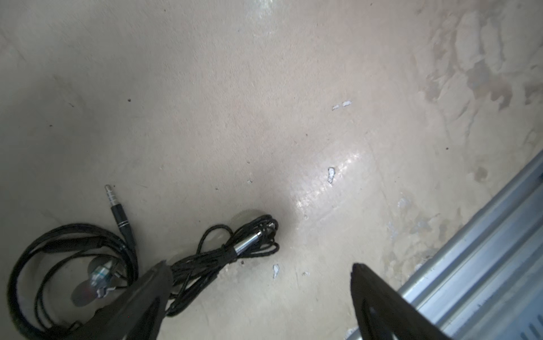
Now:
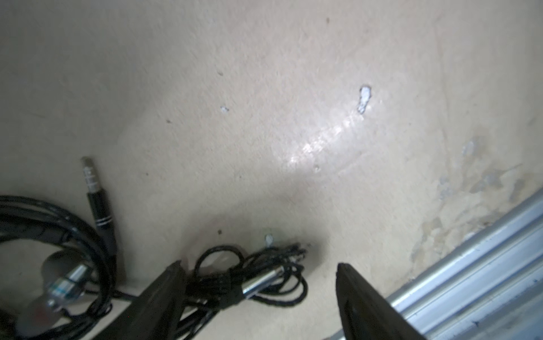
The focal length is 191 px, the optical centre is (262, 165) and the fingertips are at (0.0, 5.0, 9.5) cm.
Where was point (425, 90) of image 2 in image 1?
[367, 169]
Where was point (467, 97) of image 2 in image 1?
[393, 173]
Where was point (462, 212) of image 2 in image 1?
[408, 248]
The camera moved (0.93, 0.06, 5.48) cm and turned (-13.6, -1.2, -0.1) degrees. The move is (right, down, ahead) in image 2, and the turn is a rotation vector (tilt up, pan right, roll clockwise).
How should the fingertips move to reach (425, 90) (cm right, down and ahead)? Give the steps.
In image 1: (367, 169)
Lens distortion: small
With the camera's turn undone = (367, 169) rotated by (13.6, 1.2, 0.1) degrees = (375, 123)
Shift in x = 375 - 425 = -50 px
Pixels from centre = 375 - 262 = 113 px
Depth = (focal length × move right - pixels from centre × move ahead) / shift = (191 × 0.93 - 113 × 5.48) / (-50) = (177.63 - 619.24) / (-50) = -441.61 / (-50) = 8.8 cm
Right of the camera ≈ 7.6 cm
Down from the camera ≈ -3.2 cm
Offset = (right, down, depth) - fingertips = (7.6, -3.2, 8.8) - (0.0, 5.0, 9.5) = (7.6, -8.2, -0.7) cm
Is that point where the fingertips would close? no
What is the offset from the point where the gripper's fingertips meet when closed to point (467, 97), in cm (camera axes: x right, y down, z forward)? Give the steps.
In image 1: (393, 173)
Lens distortion: small
With the camera's turn undone = (393, 173) rotated by (13.6, 1.2, 0.1) degrees = (402, 127)
Shift in x = 402 - 467 = -65 px
Pixels from centre = 402 - 262 = 140 px
Depth = (focal length × move right - pixels from centre × move ahead) / shift = (191 × 0.93 - 140 × 5.48) / (-65) = (177.63 - 767.2) / (-65) = -589.57 / (-65) = 9.1 cm
Right of the camera ≈ 9.8 cm
Down from the camera ≈ -3.0 cm
Offset = (right, down, depth) - fingertips = (9.8, -3.0, 9.1) - (0.0, 5.0, 9.5) = (9.8, -8.0, -0.4) cm
Is that point where the fingertips would close? no
